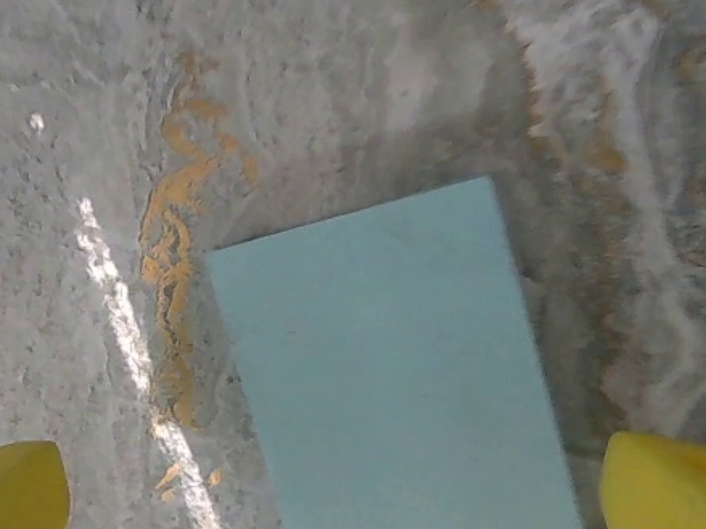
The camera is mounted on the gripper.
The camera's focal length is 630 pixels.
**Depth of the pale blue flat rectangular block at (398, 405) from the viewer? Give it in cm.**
about 11.7 cm

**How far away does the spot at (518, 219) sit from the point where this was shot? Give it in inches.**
about 4.4 in

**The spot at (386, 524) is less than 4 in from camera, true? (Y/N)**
N

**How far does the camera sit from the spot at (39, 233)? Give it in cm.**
about 12.0 cm

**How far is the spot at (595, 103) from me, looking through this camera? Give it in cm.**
about 10.6 cm

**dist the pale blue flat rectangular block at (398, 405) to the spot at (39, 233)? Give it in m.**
about 0.076 m

